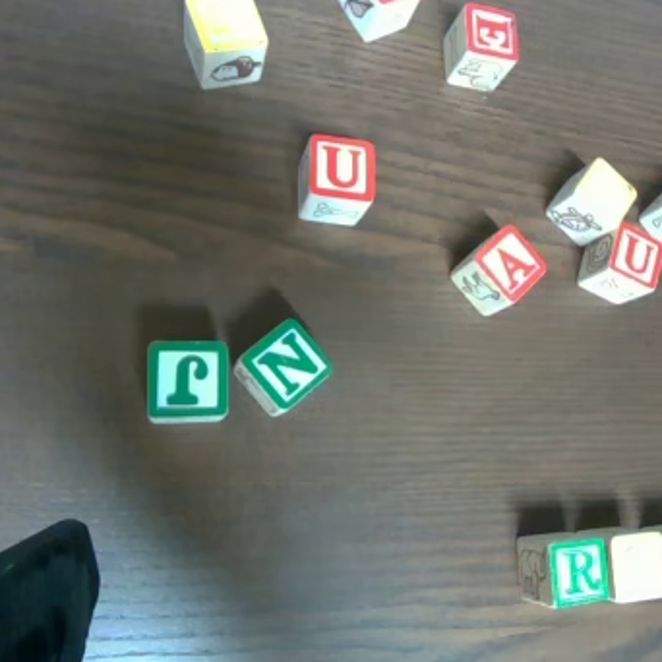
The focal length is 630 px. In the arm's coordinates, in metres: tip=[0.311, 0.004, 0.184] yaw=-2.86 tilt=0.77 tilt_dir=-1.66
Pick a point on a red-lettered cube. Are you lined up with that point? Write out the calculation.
Red-lettered cube: pixel (337, 177)
Where the gripper would land if lowered vertically: (247, 516)
Offset right in the image ≈ 0.026 m
Offset up in the image ≈ 0.149 m
Image right, in the arm's axes = (cos(yaw), sin(yaw)) = (cos(-2.86), sin(-2.86)) = (-0.961, -0.278)
Image up, in the arm's axes = (-sin(yaw), cos(yaw)) = (0.278, -0.961)
Move = offset right × image right + offset up × image up = 0.026 × (-0.961, -0.278) + 0.149 × (0.278, -0.961) = (0.016, -0.150) m
Target = tip + move = (0.311, 0.004) + (0.016, -0.150) = (0.327, -0.146) m
Distance to move = √(0.016² + (-0.150)²) = 0.151 m
Lined up (within 0.02 m)? 0.151 ≥ 0.02, so no
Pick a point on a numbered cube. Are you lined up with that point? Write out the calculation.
Numbered cube: pixel (482, 35)
Where the gripper would land if lowered vertically: (247, 516)
Offset right in the image ≈ 0.099 m
Offset up in the image ≈ 0.242 m
Image right, in the arm's axes = (cos(yaw), sin(yaw)) = (cos(-2.86), sin(-2.86)) = (-0.961, -0.278)
Image up, in the arm's axes = (-sin(yaw), cos(yaw)) = (0.278, -0.961)
Move = offset right × image right + offset up × image up = 0.099 × (-0.961, -0.278) + 0.242 × (0.278, -0.961) = (-0.028, -0.260) m
Target = tip + move = (0.311, 0.004) + (-0.028, -0.260) = (0.283, -0.256) m
Distance to move = √((-0.028)² + (-0.260)²) = 0.262 m
Lined up (within 0.02 m)? 0.262 ≥ 0.02, so no
